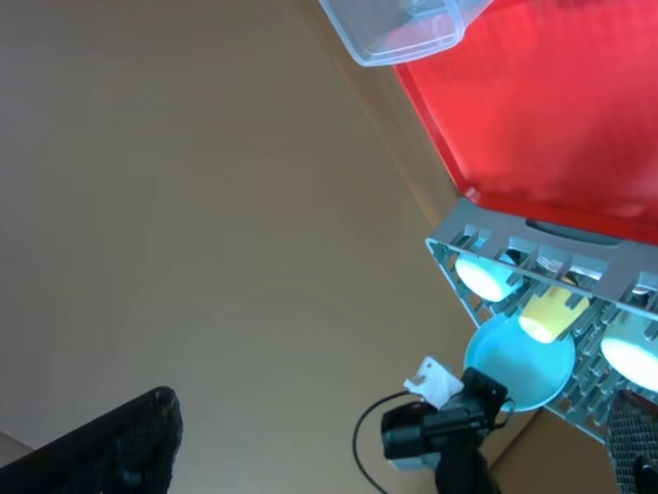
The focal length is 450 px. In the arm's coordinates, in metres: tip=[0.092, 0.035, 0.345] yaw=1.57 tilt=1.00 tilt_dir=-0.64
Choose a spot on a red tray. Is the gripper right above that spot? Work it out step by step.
Red tray: pixel (579, 103)
Going straight down, the gripper lands: above the picture
Offset right in the picture ≈ -0.073 m
Offset up in the picture ≈ -0.261 m
Picture right, in the arm's axes = (cos(yaw), sin(yaw)) = (cos(1.57), sin(1.57)) = (0.001, 1.000)
Picture up, in the arm's axes = (-sin(yaw), cos(yaw)) = (-1.000, 0.001)
Move = offset right × picture right + offset up × picture up = -0.073 × (0.001, 1.000) + (-0.261) × (-1.000, 0.001) = (0.261, -0.073) m
Goal = tip + move = (0.092, 0.035) + (0.261, -0.073) = (0.353, -0.038) m
Length of the move = √(0.261² + (-0.073)²) = 0.271 m
Lined up (within 0.02 m)? 0.271 ≥ 0.02, so no
